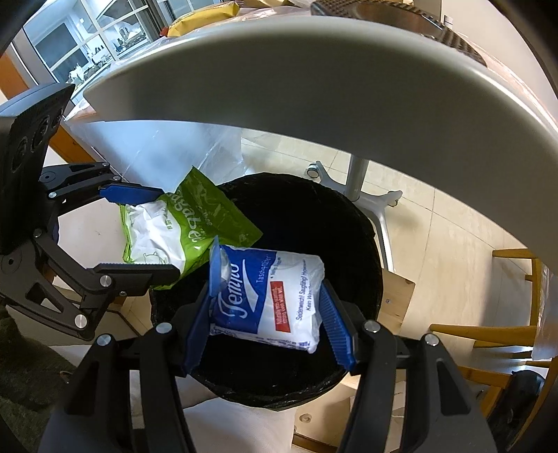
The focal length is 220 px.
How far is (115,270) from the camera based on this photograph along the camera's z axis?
9.6cm

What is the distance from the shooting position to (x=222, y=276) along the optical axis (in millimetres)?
110

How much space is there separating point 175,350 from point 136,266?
0.211ft

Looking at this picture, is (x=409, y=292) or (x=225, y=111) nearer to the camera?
(x=225, y=111)

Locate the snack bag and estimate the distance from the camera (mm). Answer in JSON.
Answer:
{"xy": [181, 227], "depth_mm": 149}

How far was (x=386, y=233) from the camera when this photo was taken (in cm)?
71.3

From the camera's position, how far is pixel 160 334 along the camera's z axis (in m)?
0.067

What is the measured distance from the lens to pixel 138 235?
134 mm

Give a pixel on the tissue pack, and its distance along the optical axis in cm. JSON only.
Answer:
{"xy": [275, 299], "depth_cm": 9.7}

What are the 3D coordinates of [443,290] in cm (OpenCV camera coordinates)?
(76.0, 24.4, 68.5)

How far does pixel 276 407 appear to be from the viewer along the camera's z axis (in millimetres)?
131

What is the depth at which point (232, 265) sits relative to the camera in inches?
4.50

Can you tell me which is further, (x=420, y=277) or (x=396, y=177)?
(x=396, y=177)

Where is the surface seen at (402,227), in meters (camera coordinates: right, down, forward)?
(0.597, -0.034, 0.828)

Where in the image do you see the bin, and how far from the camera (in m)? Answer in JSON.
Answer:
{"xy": [314, 223], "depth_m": 0.227}

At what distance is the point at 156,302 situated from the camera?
19.6 cm

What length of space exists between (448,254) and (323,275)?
101.5 centimetres

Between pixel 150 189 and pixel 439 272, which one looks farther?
pixel 439 272

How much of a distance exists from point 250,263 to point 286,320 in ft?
0.125

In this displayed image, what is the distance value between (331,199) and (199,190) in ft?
0.421
